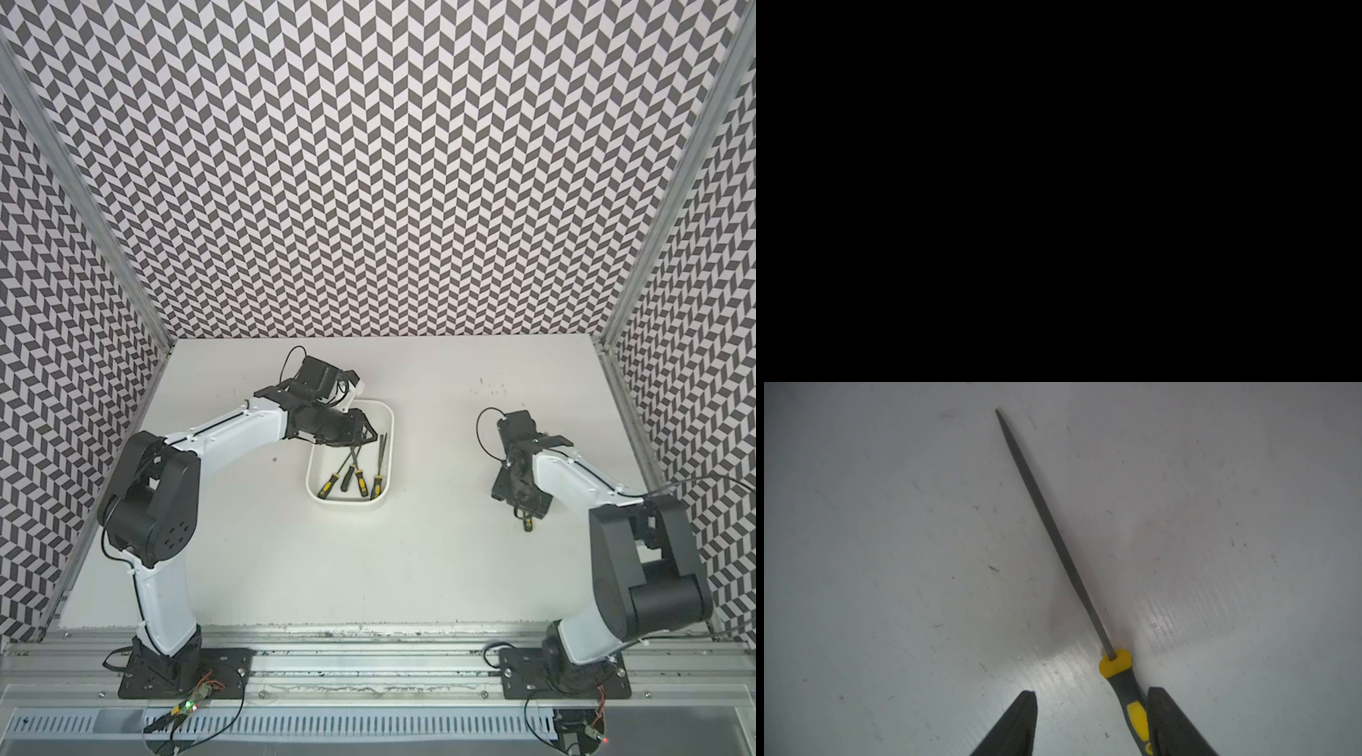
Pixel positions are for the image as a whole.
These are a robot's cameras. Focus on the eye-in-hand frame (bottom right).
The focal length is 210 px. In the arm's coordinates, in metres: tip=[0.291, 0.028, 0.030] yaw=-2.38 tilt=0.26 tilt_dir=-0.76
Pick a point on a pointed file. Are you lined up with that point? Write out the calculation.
Pointed file: pixel (1055, 537)
Spot straight below the gripper: (1071, 670)
Offset right in the picture ≈ -0.008 m
Offset up in the picture ≈ 0.064 m
Picture right, in the arm's axes = (cos(yaw), sin(yaw)) = (cos(-2.38), sin(-2.38)) = (-0.724, -0.690)
Picture up, in the arm's axes = (-sin(yaw), cos(yaw)) = (0.690, -0.724)
Move = offset right × picture right + offset up × picture up = -0.008 × (-0.724, -0.690) + 0.064 × (0.690, -0.724) = (0.050, -0.041) m
New position = tip + move = (0.291, 0.028) + (0.050, -0.041) = (0.341, -0.013) m
Distance to move = √(0.050² + (-0.041)²) = 0.065 m
Lined up (within 0.02 m)? 0.065 ≥ 0.02, so no
